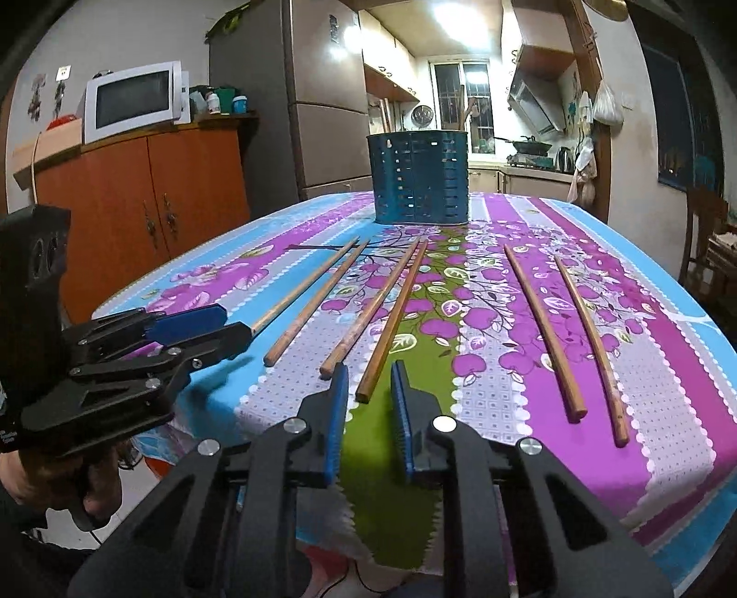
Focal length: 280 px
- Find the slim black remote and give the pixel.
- Not in frame.
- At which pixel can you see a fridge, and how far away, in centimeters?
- (322, 92), 90.9 centimetres
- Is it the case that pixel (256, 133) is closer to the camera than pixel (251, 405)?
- No.
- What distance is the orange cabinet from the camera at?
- 60.5 centimetres.
